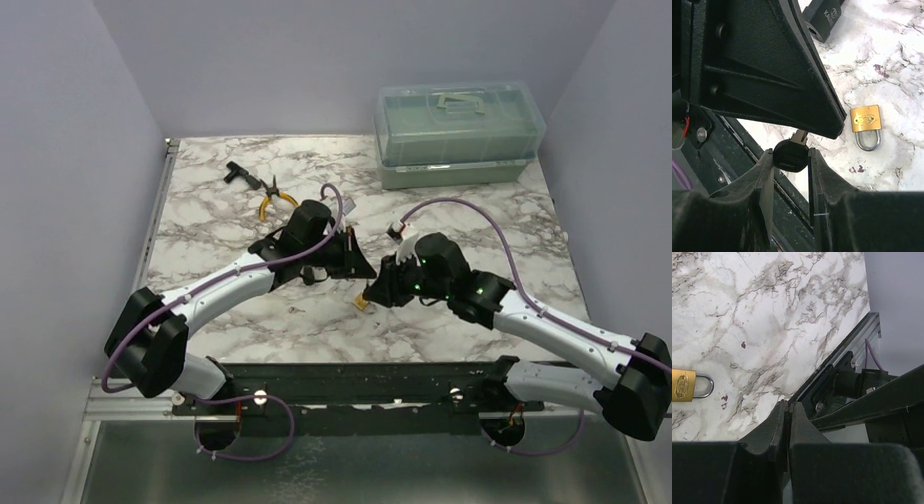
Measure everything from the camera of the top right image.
Q1. Find the distance between the key at [790, 156] and the camera. (Unit: m) Return JSON.
A1. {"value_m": 0.141}

Q2. the camera and point [675, 186] less than 0.3 m apart? Return JSON.
A2. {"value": false}

Q3. Give me the depth of the small brass padlock at [866, 121]. (Unit: m) Return JSON.
A3. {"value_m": 0.259}

Q4. Along the viewing direction, how far away is point [905, 112]? (Unit: m) Return JSON.
A4. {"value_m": 0.248}

Q5. Not the pixel distance, the real one: how far is the key at [790, 156] from the small brass padlock at [866, 121]? (Unit: m) Return JSON.
A5. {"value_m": 0.152}

Q6. Estimate, in the real 3D scene, the distance from point [726, 205] to point [675, 186]. (Unit: m) Return JSON.
A6. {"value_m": 0.497}

Q7. Estimate depth: point [741, 144]. (Unit: m) Return JSON.
A7. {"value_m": 0.380}

